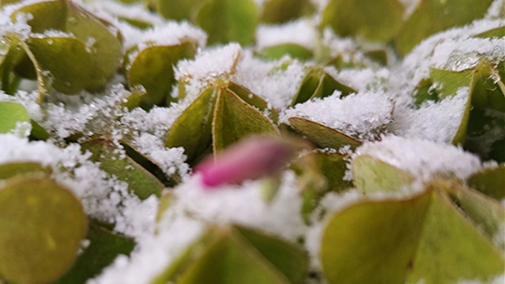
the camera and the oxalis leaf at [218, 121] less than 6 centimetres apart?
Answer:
No
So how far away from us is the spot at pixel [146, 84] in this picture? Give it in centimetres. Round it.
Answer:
13 centimetres
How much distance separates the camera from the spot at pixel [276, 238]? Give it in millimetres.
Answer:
91 millimetres
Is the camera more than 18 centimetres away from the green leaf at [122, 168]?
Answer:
No
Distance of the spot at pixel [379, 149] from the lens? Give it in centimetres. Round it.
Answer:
11 centimetres
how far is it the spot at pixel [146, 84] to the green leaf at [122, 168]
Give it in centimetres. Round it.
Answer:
3 centimetres
